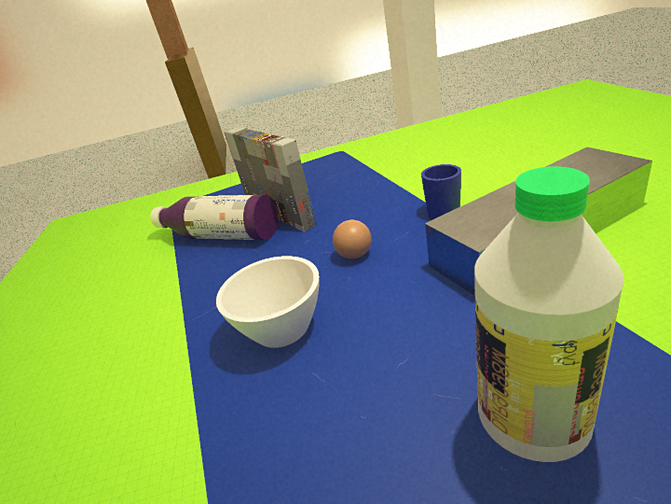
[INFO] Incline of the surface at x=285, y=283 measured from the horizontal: 67°
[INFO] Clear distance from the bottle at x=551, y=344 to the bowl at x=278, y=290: 0.139 meters
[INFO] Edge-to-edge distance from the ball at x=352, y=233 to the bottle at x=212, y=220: 0.106 meters
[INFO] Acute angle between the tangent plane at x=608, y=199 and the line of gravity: 0°
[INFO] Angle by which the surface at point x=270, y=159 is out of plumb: 0°
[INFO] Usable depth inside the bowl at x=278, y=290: 0.047 meters
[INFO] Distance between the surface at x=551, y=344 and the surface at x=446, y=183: 0.299 meters
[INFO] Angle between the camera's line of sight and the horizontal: 32°
